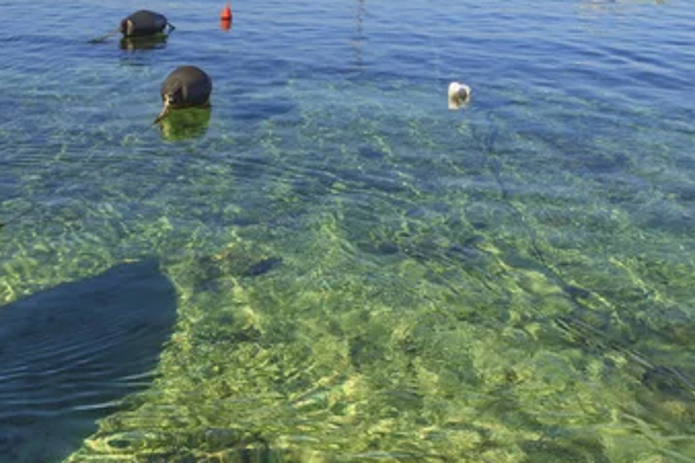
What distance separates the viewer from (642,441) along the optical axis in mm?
8352

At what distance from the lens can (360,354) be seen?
986cm

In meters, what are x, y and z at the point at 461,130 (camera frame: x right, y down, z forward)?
(2.68, -2.38, 18.99)

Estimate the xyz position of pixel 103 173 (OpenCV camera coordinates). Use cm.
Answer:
(-481, -114, 1591)

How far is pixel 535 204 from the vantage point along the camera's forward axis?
47.2 ft

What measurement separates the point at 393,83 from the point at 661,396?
53.4 feet

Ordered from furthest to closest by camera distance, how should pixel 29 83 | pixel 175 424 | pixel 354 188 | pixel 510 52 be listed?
pixel 510 52
pixel 29 83
pixel 354 188
pixel 175 424

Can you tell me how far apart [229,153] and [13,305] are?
733 centimetres

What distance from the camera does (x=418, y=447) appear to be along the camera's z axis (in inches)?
324

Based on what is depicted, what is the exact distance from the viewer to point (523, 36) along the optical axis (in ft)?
106

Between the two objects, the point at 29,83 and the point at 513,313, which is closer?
the point at 513,313

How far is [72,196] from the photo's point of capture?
1473 cm

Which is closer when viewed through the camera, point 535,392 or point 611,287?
point 535,392

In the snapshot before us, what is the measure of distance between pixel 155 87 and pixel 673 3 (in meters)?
30.8

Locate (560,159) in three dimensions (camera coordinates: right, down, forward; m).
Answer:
(4.42, -1.50, 16.83)

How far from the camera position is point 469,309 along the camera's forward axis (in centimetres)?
1090

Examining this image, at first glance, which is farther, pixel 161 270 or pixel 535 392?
pixel 161 270

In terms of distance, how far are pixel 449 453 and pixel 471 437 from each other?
380mm

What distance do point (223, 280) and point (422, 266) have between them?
116 inches

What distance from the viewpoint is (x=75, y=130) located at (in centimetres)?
1886

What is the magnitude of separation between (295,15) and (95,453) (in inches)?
1269

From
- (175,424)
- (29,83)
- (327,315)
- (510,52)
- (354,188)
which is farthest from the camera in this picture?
(510,52)

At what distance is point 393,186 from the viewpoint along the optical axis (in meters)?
15.3
